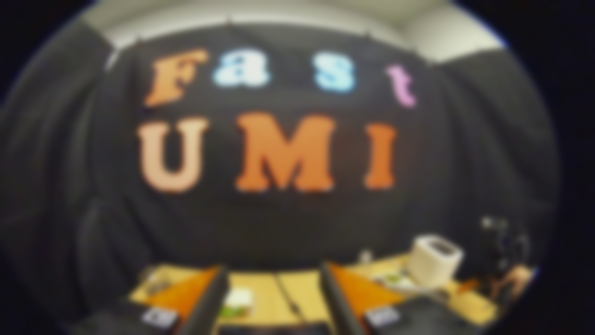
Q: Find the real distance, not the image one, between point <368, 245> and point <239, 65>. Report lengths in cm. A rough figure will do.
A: approximately 87 centimetres
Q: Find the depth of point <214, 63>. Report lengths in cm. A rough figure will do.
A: approximately 52 centimetres
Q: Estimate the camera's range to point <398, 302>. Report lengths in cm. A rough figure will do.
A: approximately 7 centimetres
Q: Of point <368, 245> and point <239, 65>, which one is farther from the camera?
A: point <368, 245>
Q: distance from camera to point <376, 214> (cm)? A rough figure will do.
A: approximately 63 centimetres
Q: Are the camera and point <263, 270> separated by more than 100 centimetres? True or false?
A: false
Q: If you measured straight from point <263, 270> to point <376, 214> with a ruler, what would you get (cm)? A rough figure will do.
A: approximately 47 centimetres
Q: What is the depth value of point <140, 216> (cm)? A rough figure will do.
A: approximately 49 centimetres
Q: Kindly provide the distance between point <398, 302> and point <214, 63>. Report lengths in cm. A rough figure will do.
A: approximately 75 centimetres
